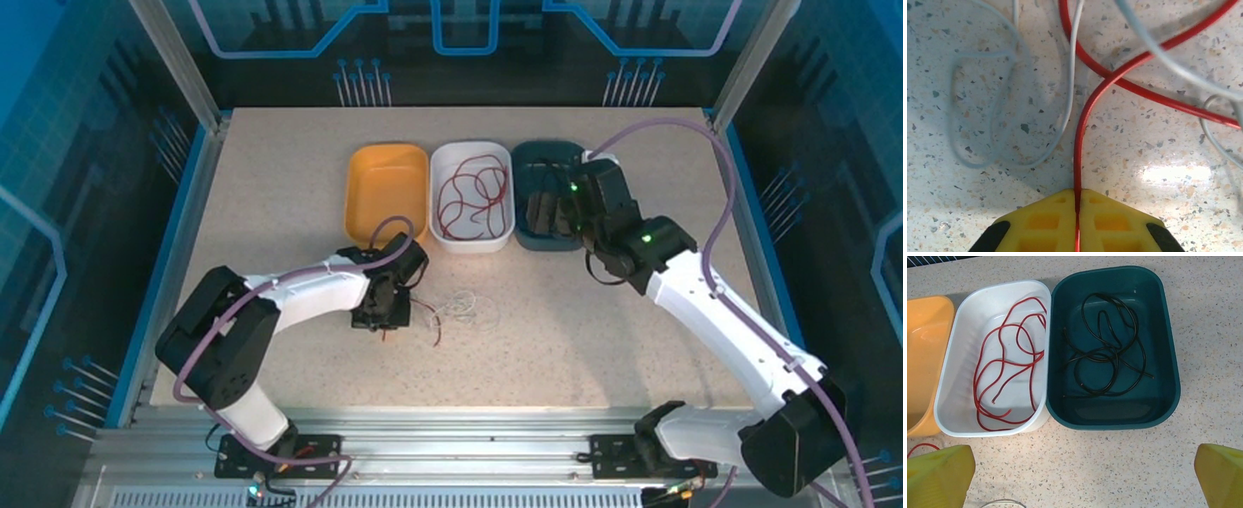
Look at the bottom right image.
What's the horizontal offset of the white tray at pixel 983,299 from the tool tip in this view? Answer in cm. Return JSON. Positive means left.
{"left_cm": 17.0}
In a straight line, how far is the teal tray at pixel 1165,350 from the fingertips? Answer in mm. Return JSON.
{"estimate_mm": 237}
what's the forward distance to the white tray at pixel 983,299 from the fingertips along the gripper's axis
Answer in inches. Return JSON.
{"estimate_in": 13.0}
